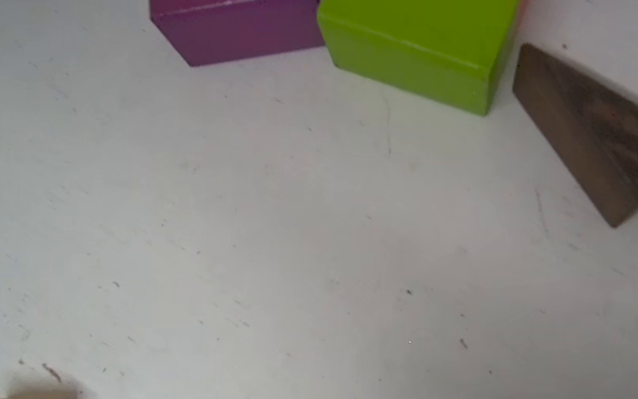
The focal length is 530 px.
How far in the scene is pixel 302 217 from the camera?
0.20m

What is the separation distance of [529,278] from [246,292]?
0.331ft

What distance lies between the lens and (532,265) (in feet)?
0.57

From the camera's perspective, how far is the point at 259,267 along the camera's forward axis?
197mm

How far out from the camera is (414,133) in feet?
0.65

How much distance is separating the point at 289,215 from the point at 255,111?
0.04 m

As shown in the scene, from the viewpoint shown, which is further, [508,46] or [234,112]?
[234,112]

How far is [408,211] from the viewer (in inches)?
7.48

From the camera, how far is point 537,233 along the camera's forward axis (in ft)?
0.58

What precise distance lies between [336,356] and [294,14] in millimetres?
113

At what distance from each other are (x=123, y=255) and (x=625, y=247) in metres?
0.18

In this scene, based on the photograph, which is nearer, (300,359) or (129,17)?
(300,359)

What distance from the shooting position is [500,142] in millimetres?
190

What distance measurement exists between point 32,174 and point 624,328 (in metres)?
0.23

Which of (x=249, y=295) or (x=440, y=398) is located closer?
(x=440, y=398)

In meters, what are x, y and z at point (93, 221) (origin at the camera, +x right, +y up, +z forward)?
(-0.086, -0.010, 0.218)

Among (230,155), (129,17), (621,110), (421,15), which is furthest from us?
(129,17)

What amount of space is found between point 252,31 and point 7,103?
0.11m

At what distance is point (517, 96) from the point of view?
0.625 feet

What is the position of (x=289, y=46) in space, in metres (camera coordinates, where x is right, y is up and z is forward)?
(-0.009, 0.053, 0.216)

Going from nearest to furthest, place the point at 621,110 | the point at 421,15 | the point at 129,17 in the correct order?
the point at 621,110, the point at 421,15, the point at 129,17

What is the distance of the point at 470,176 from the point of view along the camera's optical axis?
7.42 inches

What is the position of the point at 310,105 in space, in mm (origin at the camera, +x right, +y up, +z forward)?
(-2, 32, 211)
